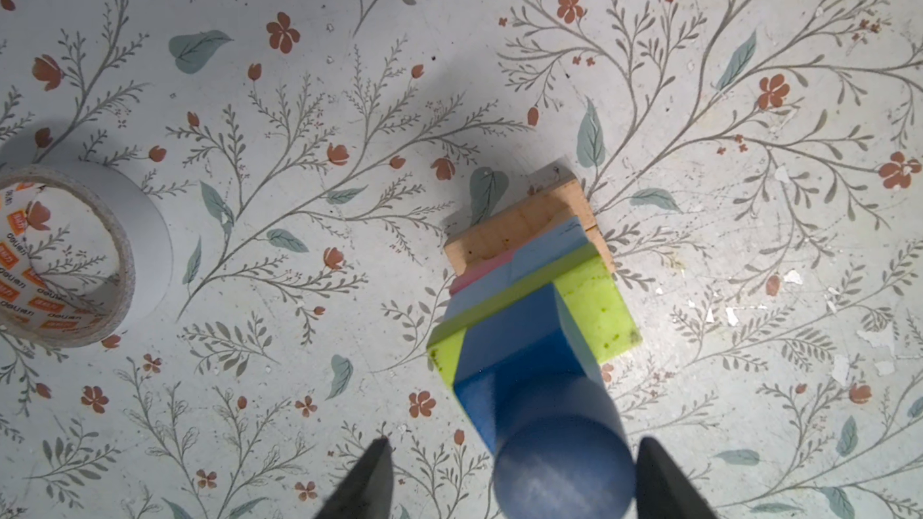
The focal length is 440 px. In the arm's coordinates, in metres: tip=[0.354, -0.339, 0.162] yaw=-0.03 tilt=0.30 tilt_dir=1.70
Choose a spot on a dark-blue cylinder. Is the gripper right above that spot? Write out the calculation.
Dark-blue cylinder: pixel (562, 476)
Spot straight below the gripper: (508, 468)
Gap right in the picture ≈ 0.011 m
Gap up in the picture ≈ 0.002 m
Picture right, in the arm's axes = (cos(yaw), sin(yaw)) = (cos(-0.03), sin(-0.03)) = (1.000, -0.030)
Picture up, in the arm's axes = (-sin(yaw), cos(yaw)) = (0.030, 1.000)
Move = gap right × picture right + gap up × picture up = 0.011 × (1.000, -0.030) + 0.002 × (0.030, 1.000) = (0.011, 0.002) m
New position = tip + move = (0.354, -0.339) + (0.011, 0.002) = (0.365, -0.337) m
Distance to move = √(0.011² + 0.002²) = 0.011 m
Lined up (within 0.02 m)? 0.011 < 0.02, so yes
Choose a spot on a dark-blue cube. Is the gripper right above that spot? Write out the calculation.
Dark-blue cube: pixel (516, 344)
Spot straight below the gripper: (508, 468)
Gap right in the picture ≈ 0.001 m
Gap up in the picture ≈ 0.018 m
Picture right, in the arm's axes = (cos(yaw), sin(yaw)) = (cos(-0.03), sin(-0.03)) = (1.000, -0.030)
Picture up, in the arm's axes = (-sin(yaw), cos(yaw)) = (0.030, 1.000)
Move = gap right × picture right + gap up × picture up = 0.001 × (1.000, -0.030) + 0.018 × (0.030, 1.000) = (0.002, 0.018) m
New position = tip + move = (0.354, -0.339) + (0.002, 0.018) = (0.356, -0.321) m
Distance to move = √(0.002² + 0.018²) = 0.018 m
Lined up (within 0.02 m)? 0.018 < 0.02, so yes
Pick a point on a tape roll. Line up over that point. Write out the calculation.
Tape roll: pixel (60, 256)
Spot straight below the gripper: (508, 468)
Gap right in the picture ≈ -0.259 m
Gap up in the picture ≈ 0.001 m
Picture right, in the arm's axes = (cos(yaw), sin(yaw)) = (cos(-0.03), sin(-0.03)) = (1.000, -0.030)
Picture up, in the arm's axes = (-sin(yaw), cos(yaw)) = (0.030, 1.000)
Move = gap right × picture right + gap up × picture up = -0.259 × (1.000, -0.030) + 0.001 × (0.030, 1.000) = (-0.259, 0.009) m
New position = tip + move = (0.354, -0.339) + (-0.259, 0.009) = (0.095, -0.330) m
Distance to move = √((-0.259)² + 0.009²) = 0.259 m
Lined up already (within 0.02 m)? 0.259 ≥ 0.02, so no
